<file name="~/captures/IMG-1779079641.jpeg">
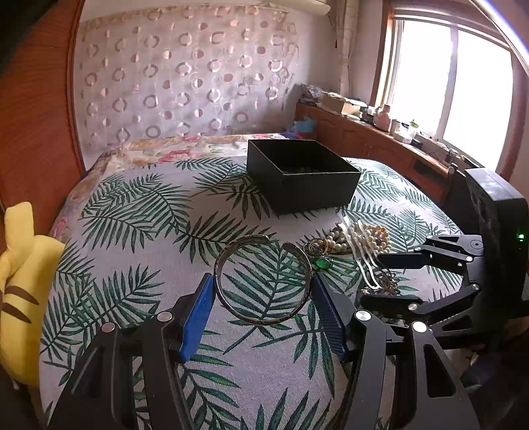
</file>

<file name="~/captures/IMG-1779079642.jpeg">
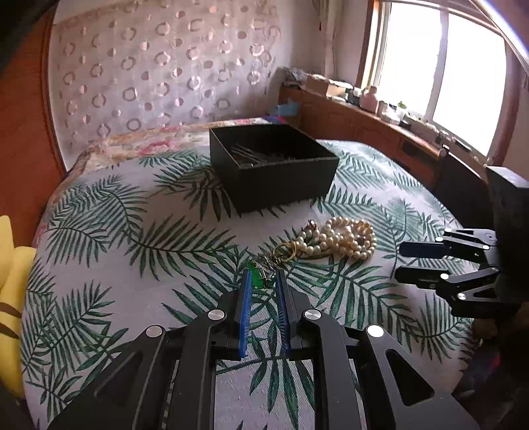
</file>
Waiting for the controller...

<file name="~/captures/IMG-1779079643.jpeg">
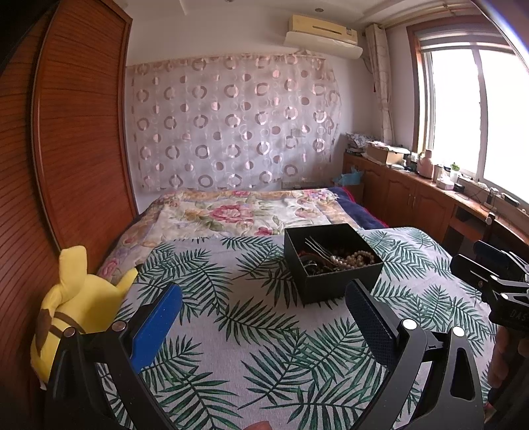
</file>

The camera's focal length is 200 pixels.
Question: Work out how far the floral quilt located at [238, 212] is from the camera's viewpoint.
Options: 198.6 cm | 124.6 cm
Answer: 124.6 cm

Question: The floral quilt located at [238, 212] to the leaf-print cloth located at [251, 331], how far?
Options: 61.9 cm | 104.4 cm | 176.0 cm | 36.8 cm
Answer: 104.4 cm

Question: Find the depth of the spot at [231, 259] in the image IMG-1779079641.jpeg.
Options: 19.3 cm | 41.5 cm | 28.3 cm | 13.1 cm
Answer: 19.3 cm

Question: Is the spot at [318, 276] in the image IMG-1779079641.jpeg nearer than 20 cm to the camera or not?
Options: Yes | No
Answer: Yes

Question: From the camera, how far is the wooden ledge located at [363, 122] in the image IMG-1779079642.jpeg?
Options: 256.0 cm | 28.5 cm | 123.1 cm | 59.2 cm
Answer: 123.1 cm

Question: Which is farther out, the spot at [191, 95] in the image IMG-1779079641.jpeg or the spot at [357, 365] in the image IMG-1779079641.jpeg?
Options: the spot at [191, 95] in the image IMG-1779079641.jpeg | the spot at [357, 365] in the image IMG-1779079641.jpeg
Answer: the spot at [191, 95] in the image IMG-1779079641.jpeg

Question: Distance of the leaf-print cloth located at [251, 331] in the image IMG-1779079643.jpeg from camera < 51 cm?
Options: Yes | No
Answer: Yes

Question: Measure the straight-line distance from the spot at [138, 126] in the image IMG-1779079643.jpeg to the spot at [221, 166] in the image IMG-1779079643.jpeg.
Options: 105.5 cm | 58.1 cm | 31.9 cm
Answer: 105.5 cm

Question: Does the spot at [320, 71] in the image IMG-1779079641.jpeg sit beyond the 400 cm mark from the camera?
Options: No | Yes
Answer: No

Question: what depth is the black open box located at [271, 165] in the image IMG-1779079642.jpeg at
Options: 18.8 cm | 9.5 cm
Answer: 18.8 cm

